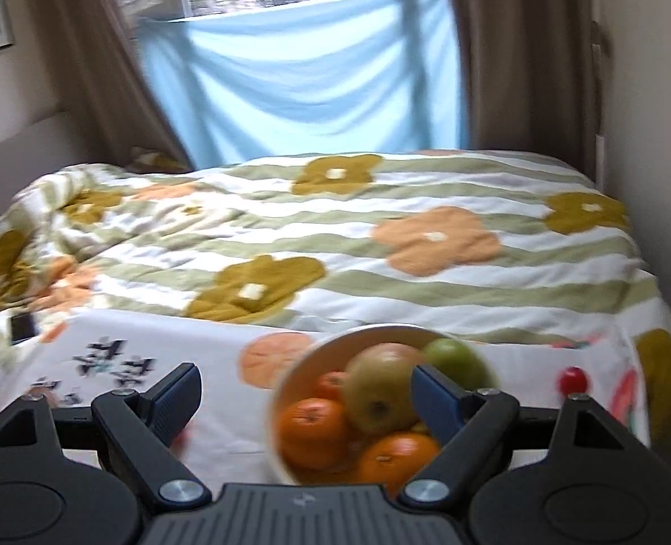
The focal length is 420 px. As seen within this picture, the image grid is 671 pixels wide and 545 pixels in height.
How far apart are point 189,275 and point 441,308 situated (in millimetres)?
588

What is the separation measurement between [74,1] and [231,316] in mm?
1603

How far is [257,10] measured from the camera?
4.562ft

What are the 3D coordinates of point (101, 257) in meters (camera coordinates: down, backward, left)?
(-0.045, -1.098, 0.688)

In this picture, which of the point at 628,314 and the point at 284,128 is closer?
the point at 628,314

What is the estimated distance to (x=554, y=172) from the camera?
1.116 m

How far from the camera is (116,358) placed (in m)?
0.455

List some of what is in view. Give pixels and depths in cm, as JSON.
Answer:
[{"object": "yellow-green apple", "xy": [381, 389], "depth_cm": 29.0}, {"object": "small red fruit", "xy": [573, 378], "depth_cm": 32.1}, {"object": "white bowl", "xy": [292, 375], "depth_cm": 36.6}, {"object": "green apple", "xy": [457, 361], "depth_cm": 32.5}]

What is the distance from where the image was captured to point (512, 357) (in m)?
0.386

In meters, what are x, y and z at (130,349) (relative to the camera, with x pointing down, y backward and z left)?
(0.097, -0.466, 0.252)

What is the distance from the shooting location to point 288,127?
5.402 feet

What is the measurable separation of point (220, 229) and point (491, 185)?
0.753 meters

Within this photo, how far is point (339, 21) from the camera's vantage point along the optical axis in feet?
4.519

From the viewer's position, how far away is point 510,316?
26.31 inches

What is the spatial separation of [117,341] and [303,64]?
1.369 m

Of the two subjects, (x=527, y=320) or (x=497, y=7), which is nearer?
(x=527, y=320)

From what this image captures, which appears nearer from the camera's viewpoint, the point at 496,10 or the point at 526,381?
the point at 526,381

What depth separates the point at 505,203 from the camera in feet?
3.232
